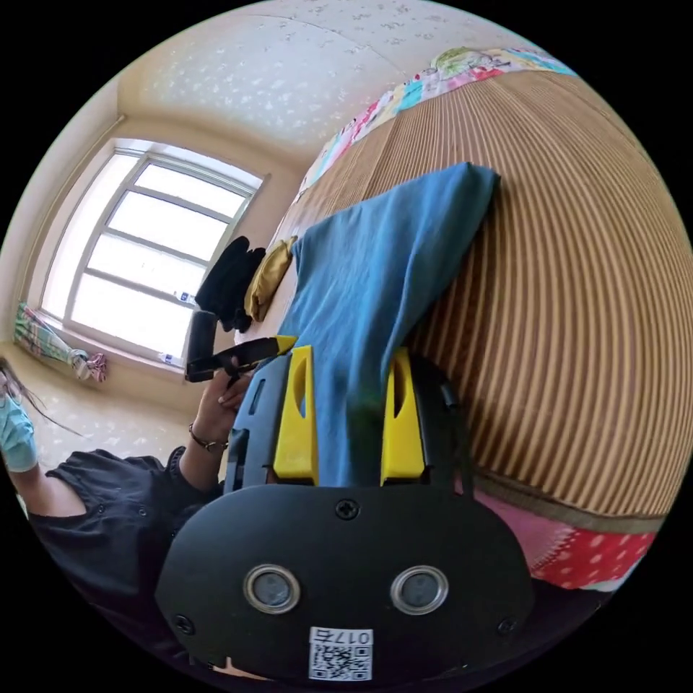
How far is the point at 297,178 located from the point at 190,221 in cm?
96.0

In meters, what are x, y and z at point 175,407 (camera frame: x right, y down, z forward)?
(-1.260, 0.380, 1.129)

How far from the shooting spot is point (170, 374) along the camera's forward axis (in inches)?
43.39

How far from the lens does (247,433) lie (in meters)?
0.071

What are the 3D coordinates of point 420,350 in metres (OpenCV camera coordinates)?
(0.053, -0.004, 0.140)

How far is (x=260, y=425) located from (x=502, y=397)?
0.118 metres

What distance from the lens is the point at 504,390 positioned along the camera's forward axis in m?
0.088

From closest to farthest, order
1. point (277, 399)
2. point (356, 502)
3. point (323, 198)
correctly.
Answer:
1. point (356, 502)
2. point (277, 399)
3. point (323, 198)

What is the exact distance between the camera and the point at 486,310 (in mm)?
107

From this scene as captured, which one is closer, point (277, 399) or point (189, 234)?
point (277, 399)

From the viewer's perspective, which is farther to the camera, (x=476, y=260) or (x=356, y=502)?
(x=476, y=260)

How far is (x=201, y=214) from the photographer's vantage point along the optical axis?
1.152 meters

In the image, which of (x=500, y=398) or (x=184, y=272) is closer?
(x=500, y=398)

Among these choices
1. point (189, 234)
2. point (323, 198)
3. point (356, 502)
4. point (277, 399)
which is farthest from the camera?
point (189, 234)

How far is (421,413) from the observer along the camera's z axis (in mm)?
77

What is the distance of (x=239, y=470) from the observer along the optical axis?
0.195ft

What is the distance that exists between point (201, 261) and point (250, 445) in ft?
5.767

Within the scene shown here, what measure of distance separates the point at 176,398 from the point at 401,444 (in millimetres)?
1677

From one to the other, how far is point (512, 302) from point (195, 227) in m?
1.961

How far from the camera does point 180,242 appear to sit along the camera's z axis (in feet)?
3.634

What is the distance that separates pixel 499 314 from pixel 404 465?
0.336ft

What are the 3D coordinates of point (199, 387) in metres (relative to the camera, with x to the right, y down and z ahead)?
(-1.103, 0.237, 1.262)

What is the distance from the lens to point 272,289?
1.777 ft
